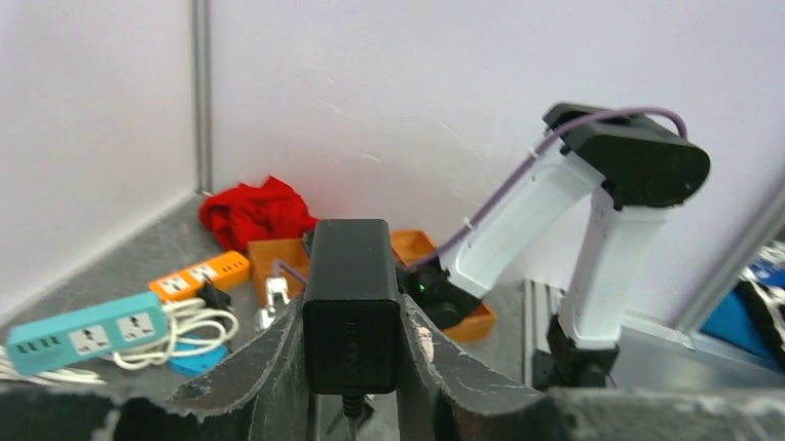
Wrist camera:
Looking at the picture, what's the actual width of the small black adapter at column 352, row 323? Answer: 0.026 meters
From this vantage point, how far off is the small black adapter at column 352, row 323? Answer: 0.120 meters
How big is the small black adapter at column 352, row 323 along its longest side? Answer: 0.058 meters
